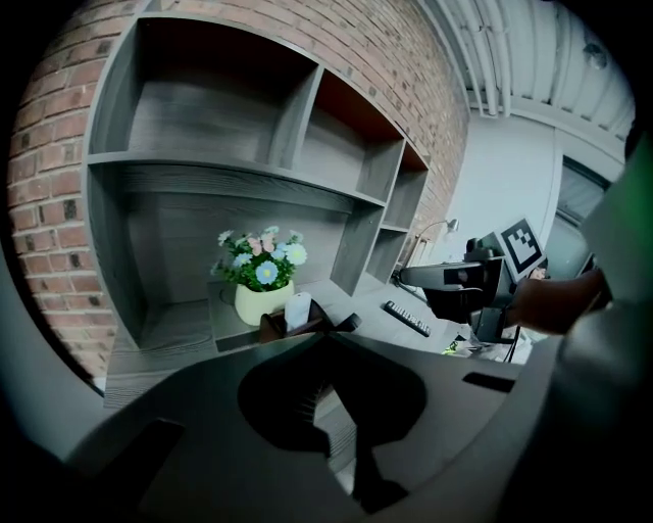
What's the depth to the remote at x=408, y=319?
Depth: 47.0 cm.
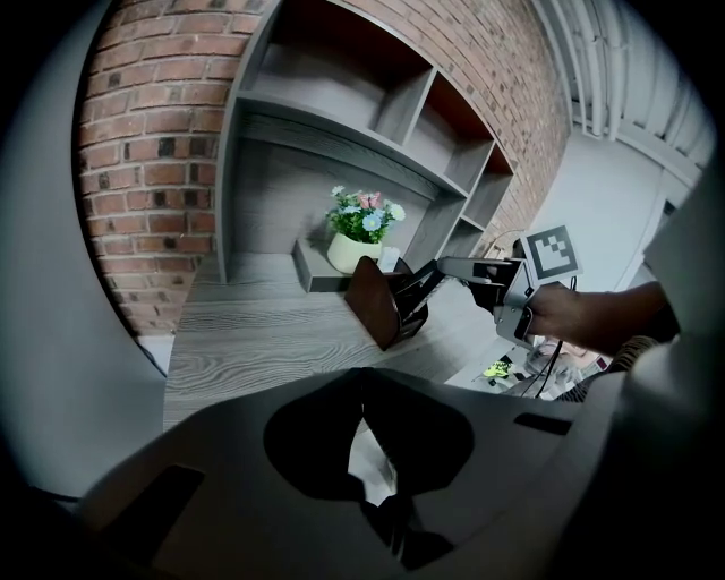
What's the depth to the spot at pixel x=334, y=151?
Depth: 33.5 cm.
